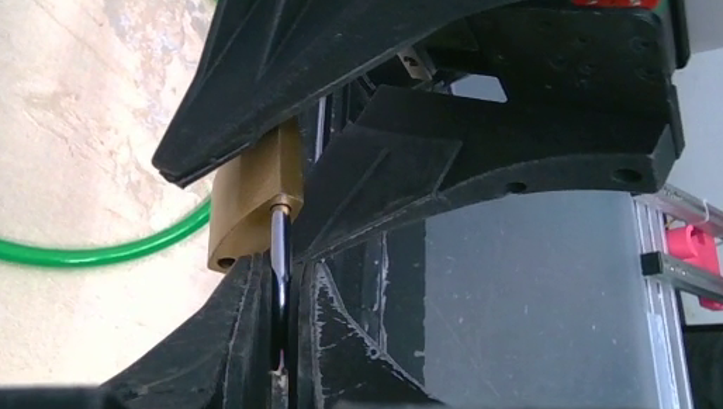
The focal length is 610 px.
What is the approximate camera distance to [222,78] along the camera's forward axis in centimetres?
15.7

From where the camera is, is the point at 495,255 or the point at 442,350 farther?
the point at 495,255

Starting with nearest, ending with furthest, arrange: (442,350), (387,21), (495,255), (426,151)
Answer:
1. (387,21)
2. (426,151)
3. (442,350)
4. (495,255)

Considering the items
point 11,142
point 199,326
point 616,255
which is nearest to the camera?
point 199,326

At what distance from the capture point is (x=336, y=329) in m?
0.097

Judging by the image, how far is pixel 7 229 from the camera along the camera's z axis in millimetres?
348

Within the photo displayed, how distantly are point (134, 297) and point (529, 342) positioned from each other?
40.8 cm

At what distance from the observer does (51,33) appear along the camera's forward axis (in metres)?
0.393

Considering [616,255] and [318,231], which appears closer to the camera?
[318,231]

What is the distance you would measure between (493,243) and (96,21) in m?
0.427

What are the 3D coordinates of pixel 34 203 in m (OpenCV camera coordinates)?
(-0.203, -0.001, 0.362)

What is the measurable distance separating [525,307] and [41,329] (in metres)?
0.464

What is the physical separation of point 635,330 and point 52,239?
68.1cm

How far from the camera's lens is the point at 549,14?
5.96 inches

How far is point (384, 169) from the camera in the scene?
0.191 meters

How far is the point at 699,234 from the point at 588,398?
0.418m

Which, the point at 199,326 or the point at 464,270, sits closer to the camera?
the point at 199,326

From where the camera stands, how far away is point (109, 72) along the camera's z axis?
0.413m

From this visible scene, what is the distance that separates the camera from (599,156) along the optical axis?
0.167 meters

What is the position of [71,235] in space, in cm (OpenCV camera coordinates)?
(-18.4, 2.0, 37.2)

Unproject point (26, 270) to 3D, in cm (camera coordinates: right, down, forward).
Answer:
(-20.1, 4.0, 35.0)

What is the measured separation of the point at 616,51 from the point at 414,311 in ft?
1.347

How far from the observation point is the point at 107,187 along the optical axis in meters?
0.394
